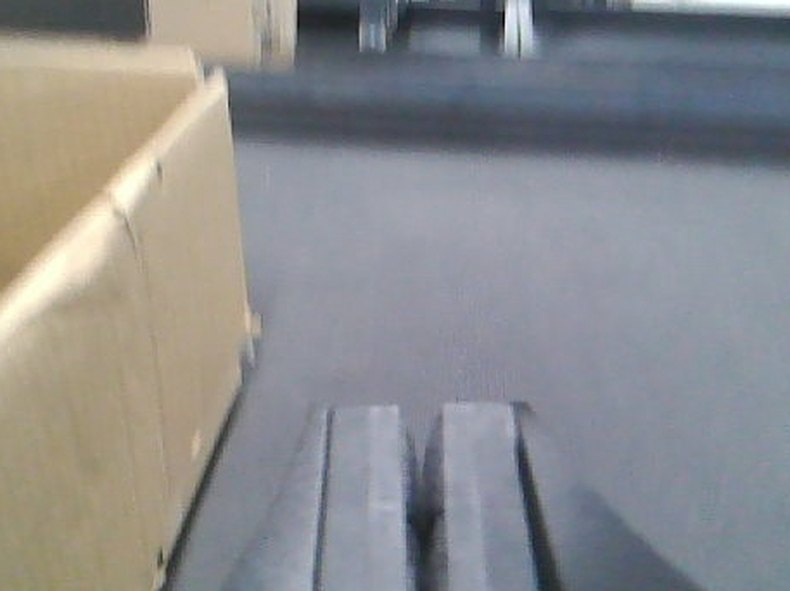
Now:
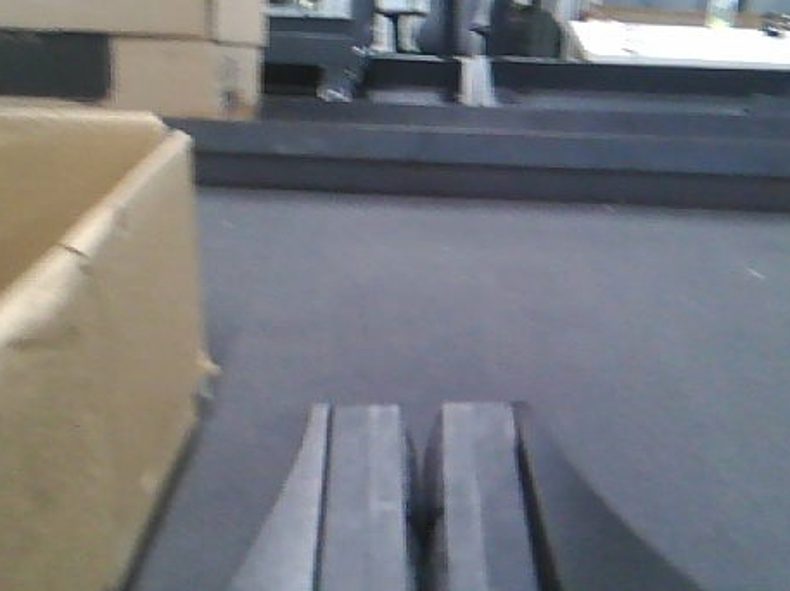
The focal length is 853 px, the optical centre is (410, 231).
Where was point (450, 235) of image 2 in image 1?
[494, 188]
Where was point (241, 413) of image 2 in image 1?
[284, 370]
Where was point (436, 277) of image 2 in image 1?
[481, 232]
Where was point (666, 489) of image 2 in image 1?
[724, 461]
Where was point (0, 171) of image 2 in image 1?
[40, 119]
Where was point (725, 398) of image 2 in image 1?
[785, 365]
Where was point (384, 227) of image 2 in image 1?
[426, 178]
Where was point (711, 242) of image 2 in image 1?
[767, 200]
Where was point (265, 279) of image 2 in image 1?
[305, 230]
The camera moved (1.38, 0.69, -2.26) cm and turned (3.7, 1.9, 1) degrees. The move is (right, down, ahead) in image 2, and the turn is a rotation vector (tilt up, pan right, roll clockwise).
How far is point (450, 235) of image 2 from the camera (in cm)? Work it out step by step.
In image 1: (494, 188)
Lens distortion: small
With the camera's turn undone = (494, 188) rotated by (-3.7, -1.9, -1) degrees = (465, 242)
Disparity in x = 465 − 450 = 15 px
Pixels from centre = 465 − 410 = 55 px
Depth = (focal length × move right − pixels from centre × move ahead) ÷ disparity = (853 × 1.38 − 55 × (-2.26)) ÷ 15 = (1177.14 − (-124.3)) ÷ 15 = 1301.44 ÷ 15 = 86.8 cm
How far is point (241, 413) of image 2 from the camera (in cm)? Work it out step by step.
In image 1: (284, 370)
Lens distortion: small
With the camera's turn undone = (284, 370) rotated by (-3.7, -1.9, -1) degrees = (256, 431)
Disparity in y = 431 − 413 = 18 px
Pixels from centre = 431 − 231 = 200 px
Depth = (focal length × move down − pixels from centre × move ahead) ÷ disparity = (853 × 0.69 − 200 × (-2.26)) ÷ 18 = (588.57 − (-452)) ÷ 18 = 1040.57 ÷ 18 = 57.8 cm
